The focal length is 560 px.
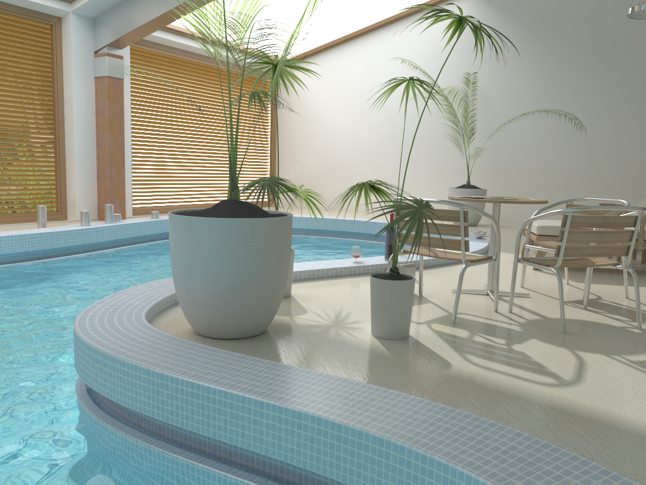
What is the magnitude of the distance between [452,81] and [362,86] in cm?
194

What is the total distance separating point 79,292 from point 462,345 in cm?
358

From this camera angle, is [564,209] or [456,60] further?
[456,60]

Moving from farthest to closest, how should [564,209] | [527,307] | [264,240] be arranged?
1. [527,307]
2. [564,209]
3. [264,240]

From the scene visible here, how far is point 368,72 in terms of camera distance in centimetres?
1157

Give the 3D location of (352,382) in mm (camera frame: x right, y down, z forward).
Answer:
(116, 539, 2160)

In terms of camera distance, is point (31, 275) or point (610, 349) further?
point (31, 275)

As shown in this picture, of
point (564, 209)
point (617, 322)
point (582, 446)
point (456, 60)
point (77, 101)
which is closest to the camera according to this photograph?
point (582, 446)

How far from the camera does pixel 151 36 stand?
9499 millimetres

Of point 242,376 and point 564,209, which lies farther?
point 564,209

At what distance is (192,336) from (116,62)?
6901 millimetres

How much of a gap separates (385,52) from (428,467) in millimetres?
10745

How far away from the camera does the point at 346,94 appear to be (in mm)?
11893

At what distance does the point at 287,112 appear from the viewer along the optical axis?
12.7 meters

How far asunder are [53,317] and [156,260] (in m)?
2.64

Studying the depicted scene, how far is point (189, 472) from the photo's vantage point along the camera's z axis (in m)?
2.12

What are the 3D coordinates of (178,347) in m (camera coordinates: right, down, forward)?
(-0.65, 0.47, 2.51)

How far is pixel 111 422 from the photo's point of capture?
2481 mm

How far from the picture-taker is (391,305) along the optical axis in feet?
9.70

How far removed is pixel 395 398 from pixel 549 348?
1290 millimetres

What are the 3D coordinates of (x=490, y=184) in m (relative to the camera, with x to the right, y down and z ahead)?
(3.13, -1.09, 10.46)

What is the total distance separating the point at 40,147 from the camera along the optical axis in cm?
842

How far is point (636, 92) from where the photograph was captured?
9083 mm
